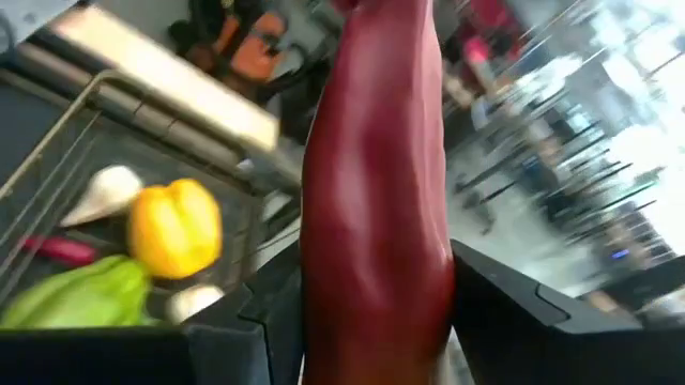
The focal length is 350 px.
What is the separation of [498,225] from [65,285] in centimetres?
473.2

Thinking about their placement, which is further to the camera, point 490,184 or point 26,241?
point 490,184

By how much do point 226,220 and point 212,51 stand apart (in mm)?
1763

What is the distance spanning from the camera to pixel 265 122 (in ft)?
1.953

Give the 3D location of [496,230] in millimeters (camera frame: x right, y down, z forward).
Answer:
(1911, 457, 4400)

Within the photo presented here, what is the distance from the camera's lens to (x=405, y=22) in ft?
0.274

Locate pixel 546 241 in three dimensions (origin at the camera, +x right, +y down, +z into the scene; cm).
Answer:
(249.3, 58.0, 429.2)

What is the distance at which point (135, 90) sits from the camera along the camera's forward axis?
41.5cm

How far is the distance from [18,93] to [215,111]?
21.9 centimetres

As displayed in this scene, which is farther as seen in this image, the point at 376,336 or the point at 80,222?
the point at 80,222

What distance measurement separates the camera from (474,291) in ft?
0.263

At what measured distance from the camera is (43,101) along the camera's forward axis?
349mm

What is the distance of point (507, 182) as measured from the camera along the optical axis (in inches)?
173.30

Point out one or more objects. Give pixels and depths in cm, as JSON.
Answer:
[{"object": "long glossy red chilli", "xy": [375, 193], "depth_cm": 8.1}]

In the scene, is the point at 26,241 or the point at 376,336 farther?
the point at 26,241

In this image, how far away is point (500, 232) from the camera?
4.419 meters

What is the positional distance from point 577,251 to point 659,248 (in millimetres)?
737

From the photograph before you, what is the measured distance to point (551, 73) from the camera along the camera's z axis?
12.595 feet
